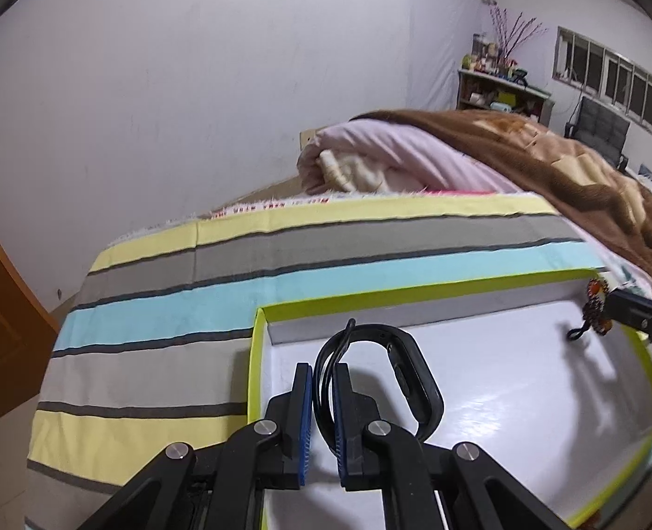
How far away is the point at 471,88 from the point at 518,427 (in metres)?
2.514

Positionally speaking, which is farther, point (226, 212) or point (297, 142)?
point (297, 142)

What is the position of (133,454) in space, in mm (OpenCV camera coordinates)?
(-111, 104, 108)

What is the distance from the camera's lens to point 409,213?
27.4 centimetres

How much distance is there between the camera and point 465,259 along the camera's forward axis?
8.83 inches

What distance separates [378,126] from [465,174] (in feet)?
0.657

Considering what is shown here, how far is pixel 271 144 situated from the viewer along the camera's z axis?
1.158 meters

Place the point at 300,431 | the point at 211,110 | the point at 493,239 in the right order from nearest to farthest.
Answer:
the point at 300,431 < the point at 493,239 < the point at 211,110

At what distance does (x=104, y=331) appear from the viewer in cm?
17.4

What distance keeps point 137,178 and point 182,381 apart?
1.004 metres

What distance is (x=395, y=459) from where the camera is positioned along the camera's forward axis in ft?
0.188

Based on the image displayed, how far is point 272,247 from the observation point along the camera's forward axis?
0.780 ft

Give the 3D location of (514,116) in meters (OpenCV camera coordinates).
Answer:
(0.817, -0.680, 0.937)

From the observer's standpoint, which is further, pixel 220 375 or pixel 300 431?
pixel 220 375

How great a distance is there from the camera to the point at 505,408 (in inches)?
4.99

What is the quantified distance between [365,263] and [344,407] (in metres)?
0.148

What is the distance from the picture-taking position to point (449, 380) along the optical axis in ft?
0.475

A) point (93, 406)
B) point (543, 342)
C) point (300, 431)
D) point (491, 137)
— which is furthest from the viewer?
point (491, 137)

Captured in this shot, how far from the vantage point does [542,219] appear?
0.278m

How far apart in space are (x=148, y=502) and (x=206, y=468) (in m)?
0.020

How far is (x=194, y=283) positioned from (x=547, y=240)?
35.2cm

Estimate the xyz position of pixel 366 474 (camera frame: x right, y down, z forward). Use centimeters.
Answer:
(1.0, 5.2, 5.8)

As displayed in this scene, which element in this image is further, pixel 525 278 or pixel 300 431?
pixel 525 278
